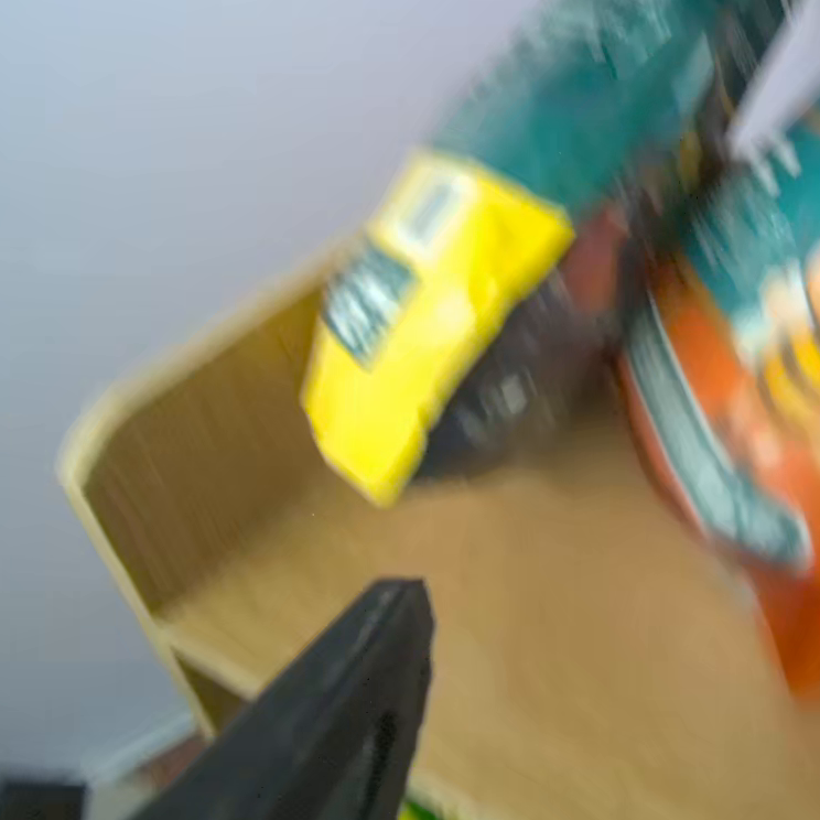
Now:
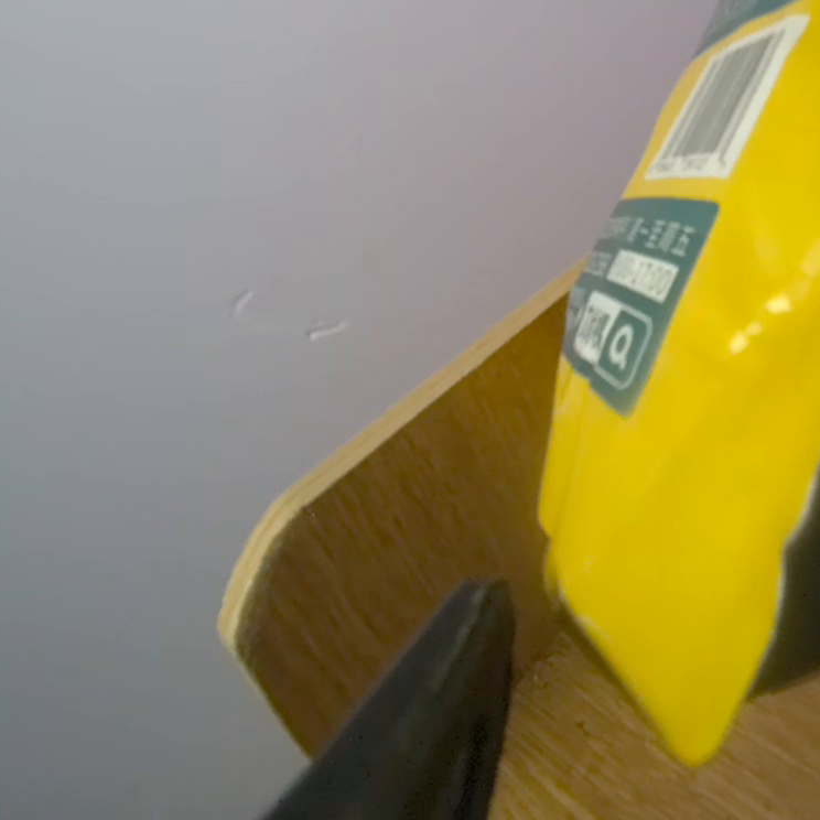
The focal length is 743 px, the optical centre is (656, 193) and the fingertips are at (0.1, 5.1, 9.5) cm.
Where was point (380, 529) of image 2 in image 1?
[181, 424]
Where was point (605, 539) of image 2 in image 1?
[353, 429]
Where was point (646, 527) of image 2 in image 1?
[375, 423]
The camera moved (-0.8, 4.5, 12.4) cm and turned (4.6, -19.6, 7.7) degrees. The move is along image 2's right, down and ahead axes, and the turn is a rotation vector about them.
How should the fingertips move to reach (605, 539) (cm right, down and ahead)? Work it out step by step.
Match in image 1: (353, 429)
Lens distortion: small, but non-square pixels can throw off triangulation
Depth ≈ 9.6 cm
Right of the camera ≈ -0.7 cm
Down from the camera ≈ 4.2 cm
From the fingertips = (right, down, depth) − fingertips = (-0.7, 4.2, 9.6) − (0.1, 5.1, 9.5) = (-0.8, -0.9, 0.1) cm
Is that point where the fingertips would close? yes
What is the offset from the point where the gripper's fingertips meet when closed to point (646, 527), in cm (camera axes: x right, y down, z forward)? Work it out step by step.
Match in image 1: (375, 423)
Lens distortion: small, but non-square pixels can throw off triangulation
Depth ≈ 9.2 cm
Right of the camera ≈ -0.1 cm
Down from the camera ≈ 3.9 cm
From the fingertips = (right, down, depth) − fingertips = (-0.1, 3.9, 9.2) − (0.1, 5.1, 9.5) = (-0.2, -1.2, -0.3) cm
Is that point where the fingertips would close? maybe
